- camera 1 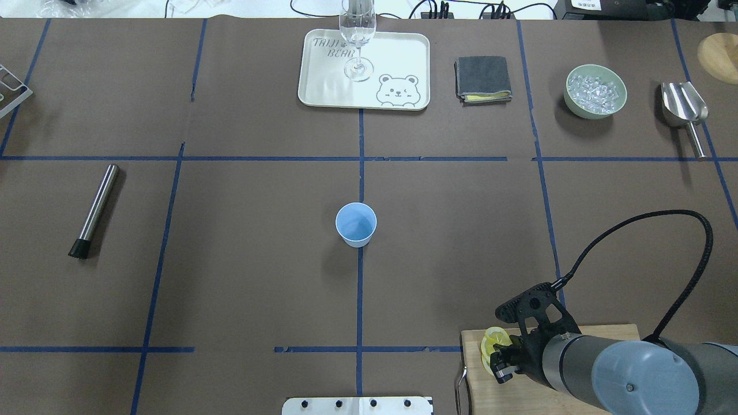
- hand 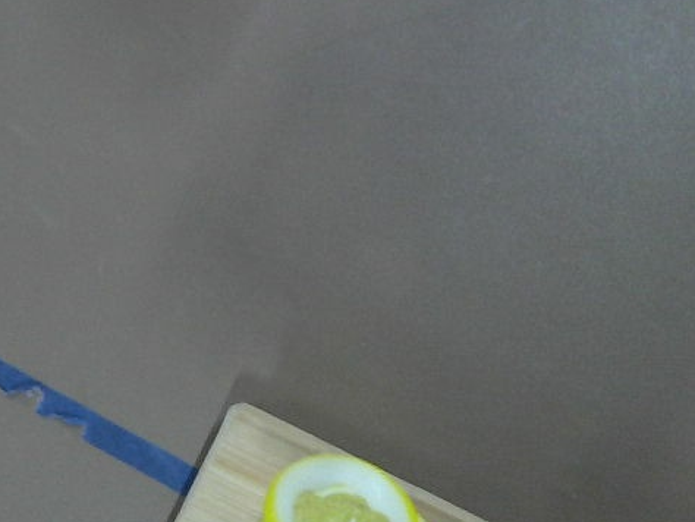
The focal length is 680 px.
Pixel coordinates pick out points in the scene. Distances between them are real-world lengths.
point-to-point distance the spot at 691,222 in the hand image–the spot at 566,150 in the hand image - 50 mm.
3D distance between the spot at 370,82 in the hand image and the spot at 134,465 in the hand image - 164 mm.
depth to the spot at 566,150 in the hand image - 255 mm.
